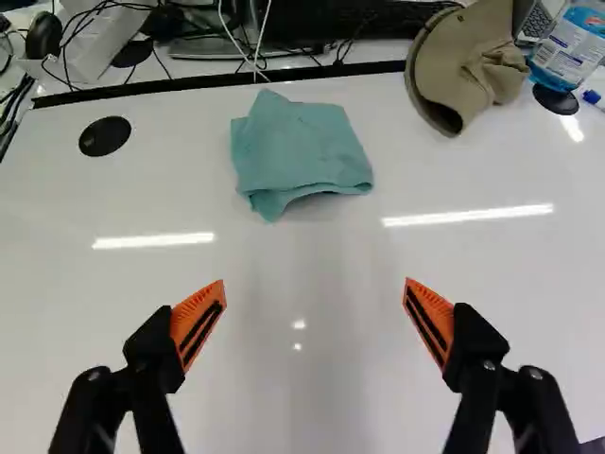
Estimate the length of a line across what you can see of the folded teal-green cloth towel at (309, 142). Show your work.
Real span ≈ 20.0 cm
Edges: (233, 165), (353, 130)
Span in pixels = √((353 − 233)² + (165 − 130)²) = 125 px
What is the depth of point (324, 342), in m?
0.264
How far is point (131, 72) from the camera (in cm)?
41.5
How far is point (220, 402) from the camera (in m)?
0.242
